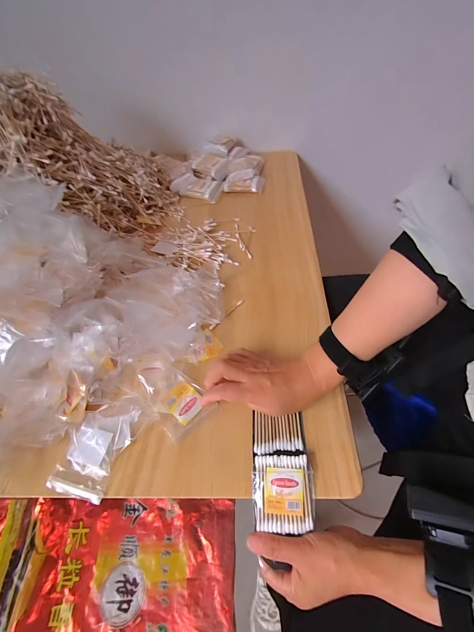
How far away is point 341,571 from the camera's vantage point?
208 millimetres

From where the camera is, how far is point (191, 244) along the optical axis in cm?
50.9

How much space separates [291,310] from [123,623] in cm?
79.1

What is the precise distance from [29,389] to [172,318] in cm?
19.2

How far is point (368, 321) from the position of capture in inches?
9.95

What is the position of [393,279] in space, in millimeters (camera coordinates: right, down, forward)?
(144, -32, 241)

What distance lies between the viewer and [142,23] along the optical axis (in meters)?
0.389

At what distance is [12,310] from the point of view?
35.7 cm

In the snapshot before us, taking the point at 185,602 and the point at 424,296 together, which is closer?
the point at 424,296

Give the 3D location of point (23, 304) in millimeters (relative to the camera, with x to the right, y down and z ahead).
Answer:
(-273, -11, 360)

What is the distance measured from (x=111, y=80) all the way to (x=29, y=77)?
0.121 m

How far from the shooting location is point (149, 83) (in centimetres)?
51.5

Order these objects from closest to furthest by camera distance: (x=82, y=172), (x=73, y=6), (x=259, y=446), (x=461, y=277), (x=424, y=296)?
(x=461, y=277) < (x=424, y=296) < (x=259, y=446) < (x=73, y=6) < (x=82, y=172)

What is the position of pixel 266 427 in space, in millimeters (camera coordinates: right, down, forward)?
(35, 132, 298)

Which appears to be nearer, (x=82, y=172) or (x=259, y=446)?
(x=259, y=446)

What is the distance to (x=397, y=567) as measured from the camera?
19.9cm

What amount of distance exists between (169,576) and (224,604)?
144 mm

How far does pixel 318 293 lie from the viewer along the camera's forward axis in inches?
17.34

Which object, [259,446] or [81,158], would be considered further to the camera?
[81,158]

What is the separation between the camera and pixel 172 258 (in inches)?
19.43

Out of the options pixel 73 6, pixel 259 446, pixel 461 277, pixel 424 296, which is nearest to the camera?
pixel 461 277

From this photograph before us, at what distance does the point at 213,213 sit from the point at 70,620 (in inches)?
37.96

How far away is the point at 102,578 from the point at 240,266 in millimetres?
802
